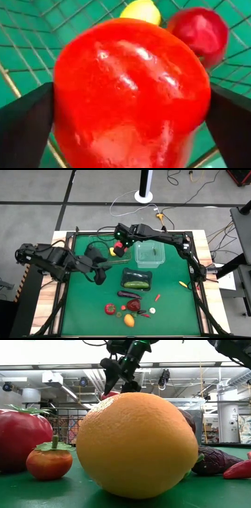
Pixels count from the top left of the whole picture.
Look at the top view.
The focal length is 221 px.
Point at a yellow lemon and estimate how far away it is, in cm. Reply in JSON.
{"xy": [141, 11], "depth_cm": 24.9}
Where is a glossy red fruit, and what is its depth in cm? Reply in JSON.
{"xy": [130, 95], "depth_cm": 8.5}
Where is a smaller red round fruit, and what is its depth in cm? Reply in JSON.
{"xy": [199, 32], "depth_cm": 21.6}
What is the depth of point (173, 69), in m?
0.08
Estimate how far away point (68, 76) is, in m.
0.09
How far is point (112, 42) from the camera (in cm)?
8.9
